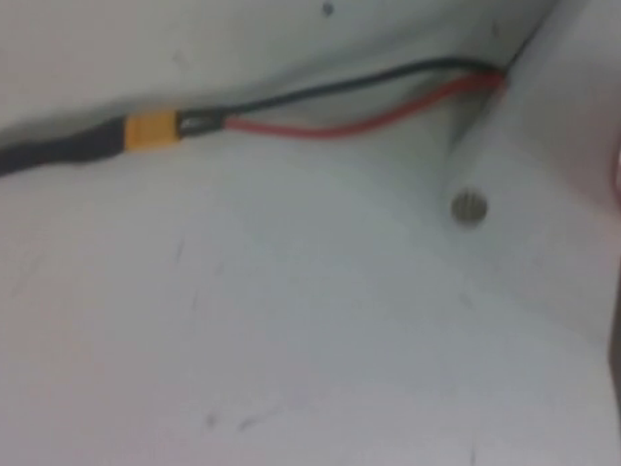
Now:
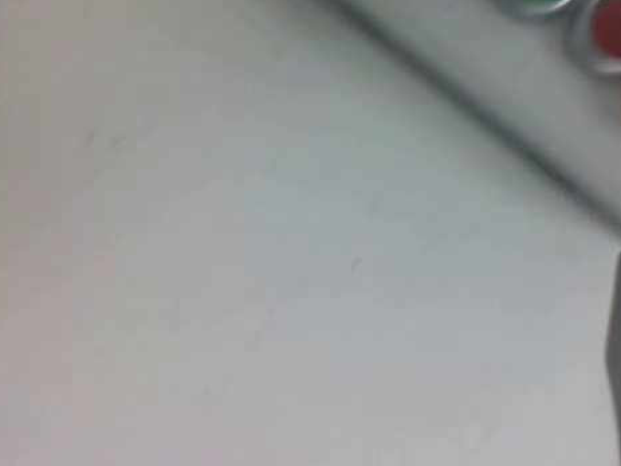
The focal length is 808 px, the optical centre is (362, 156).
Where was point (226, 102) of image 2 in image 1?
[390, 386]
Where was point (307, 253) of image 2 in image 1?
out of view
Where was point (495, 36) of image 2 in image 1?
out of view
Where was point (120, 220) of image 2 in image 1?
out of view
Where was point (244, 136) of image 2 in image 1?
[421, 433]
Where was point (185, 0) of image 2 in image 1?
[318, 239]
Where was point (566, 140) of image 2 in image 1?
out of view
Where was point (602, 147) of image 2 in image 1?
out of view
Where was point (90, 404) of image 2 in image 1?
out of view
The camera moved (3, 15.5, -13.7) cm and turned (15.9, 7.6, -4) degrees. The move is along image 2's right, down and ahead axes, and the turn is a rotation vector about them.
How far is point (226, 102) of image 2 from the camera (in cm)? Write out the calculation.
In image 1: (390, 386)
Lens distortion: small
Without the rotation = (390, 386) rotated by (-15.9, -7.6, 4) degrees = (251, 657)
Parallax in y = 657 - 102 = 555 px
Pixels from centre = 657 - 156 = 501 px
Depth = (focal length * move down - pixels from centre * move ahead) / parallax = (808 * 15.5 - 501 * (-13.7)) / 555 = (12524 - (-6863.7)) / 555 = 19387.7 / 555 = 34.9 cm
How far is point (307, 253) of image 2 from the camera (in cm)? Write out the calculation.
In image 1: out of view, so can't triangulate
Estimated depth: about 34.1 cm
